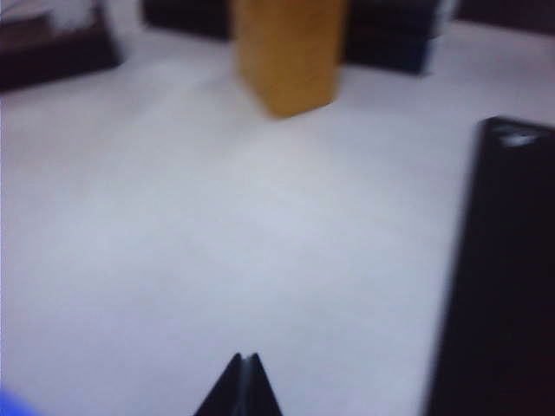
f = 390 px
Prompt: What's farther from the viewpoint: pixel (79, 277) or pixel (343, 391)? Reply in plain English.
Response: Pixel (79, 277) is further.

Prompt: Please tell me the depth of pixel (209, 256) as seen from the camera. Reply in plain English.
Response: I'd say 21.5 centimetres.

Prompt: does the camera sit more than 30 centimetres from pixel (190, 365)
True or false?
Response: False

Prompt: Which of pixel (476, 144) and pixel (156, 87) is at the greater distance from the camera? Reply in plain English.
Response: Pixel (156, 87) is further.

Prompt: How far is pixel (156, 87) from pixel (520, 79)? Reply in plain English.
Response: They're about 30.1 centimetres apart.

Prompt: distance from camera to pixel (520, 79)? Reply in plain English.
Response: That's 32.3 centimetres.

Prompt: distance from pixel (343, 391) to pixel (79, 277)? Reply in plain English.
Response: That's roughly 14.5 centimetres.

